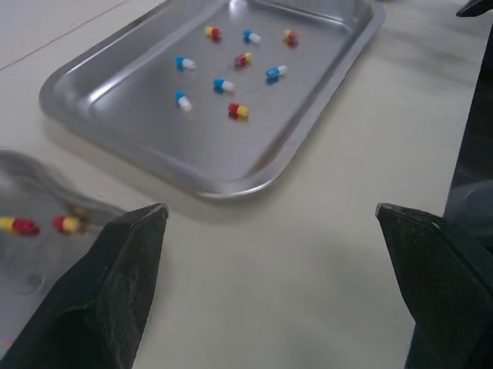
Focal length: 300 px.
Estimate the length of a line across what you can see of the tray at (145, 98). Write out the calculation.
Real size ~ 21.9 cm
Endpoints: (40, 98), (330, 98)
Size in pixels = 330 - 40 = 290 px
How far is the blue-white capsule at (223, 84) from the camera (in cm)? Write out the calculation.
Real size ~ 1.8 cm
Endpoints: (214, 83), (233, 87)
Size in pixels = sqrt((233 - 214)**2 + (87 - 83)**2) = 19 px
Distance = focal length * real size / size in pixels = 300 * 1.8 / 19 = 28.4 cm
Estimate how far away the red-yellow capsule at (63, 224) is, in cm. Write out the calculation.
Real size ~ 1.8 cm
Endpoints: (52, 224), (80, 226)
Size in pixels = sqrt((80 - 52)**2 + (226 - 224)**2) = 28 px
Distance = focal length * real size / size in pixels = 300 * 1.8 / 28 = 19.3 cm
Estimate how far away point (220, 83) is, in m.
0.27
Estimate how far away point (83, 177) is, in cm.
21.1
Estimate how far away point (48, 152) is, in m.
0.23
